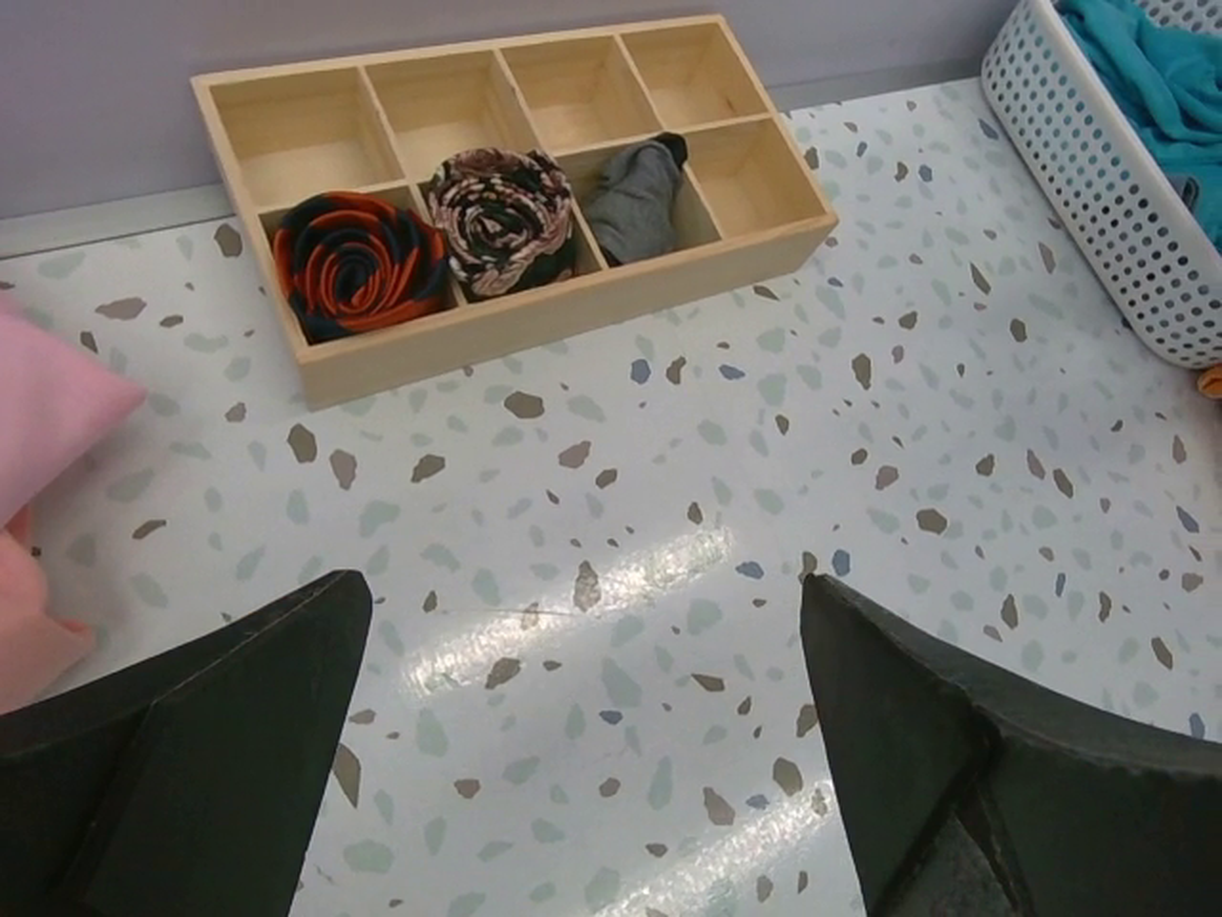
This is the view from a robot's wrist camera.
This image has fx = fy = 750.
Query: What's the range from the camera to the teal cloth seen at <1159, 71> in m? Roughly is fine. Format: JSON
Result: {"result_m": 0.59}
Query: how wide the tray seen at <367, 123> is in m? Roughly is fine. Format: JSON
Result: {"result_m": 0.16}
Query: quick check: the white basket seen at <1138, 237> or the tray seen at <367, 123> closer to cam? Format: JSON
Result: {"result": "tray"}
